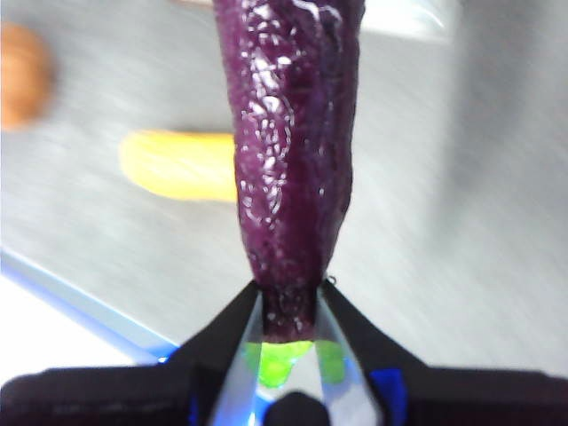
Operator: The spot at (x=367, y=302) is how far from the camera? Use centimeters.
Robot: around 26.5 cm
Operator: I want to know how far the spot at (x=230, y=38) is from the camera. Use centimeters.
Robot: around 9.9 cm
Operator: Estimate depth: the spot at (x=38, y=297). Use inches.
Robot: around 15.1 in
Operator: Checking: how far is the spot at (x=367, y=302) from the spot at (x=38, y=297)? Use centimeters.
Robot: around 31.5 cm
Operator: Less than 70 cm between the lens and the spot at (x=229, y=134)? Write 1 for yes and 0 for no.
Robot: 1
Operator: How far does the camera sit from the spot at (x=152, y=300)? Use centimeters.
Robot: around 33.0 cm
